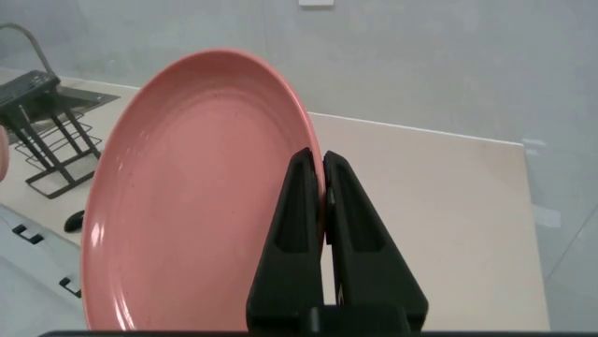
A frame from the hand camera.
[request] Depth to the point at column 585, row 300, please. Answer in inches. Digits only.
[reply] 29.6
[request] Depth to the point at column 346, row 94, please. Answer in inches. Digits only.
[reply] 31.1
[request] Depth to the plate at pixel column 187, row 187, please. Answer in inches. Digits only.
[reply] 6.7
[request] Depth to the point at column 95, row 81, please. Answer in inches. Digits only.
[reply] 47.5
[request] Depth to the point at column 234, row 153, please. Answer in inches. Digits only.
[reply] 6.2
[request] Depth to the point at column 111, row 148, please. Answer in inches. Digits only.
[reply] 7.1
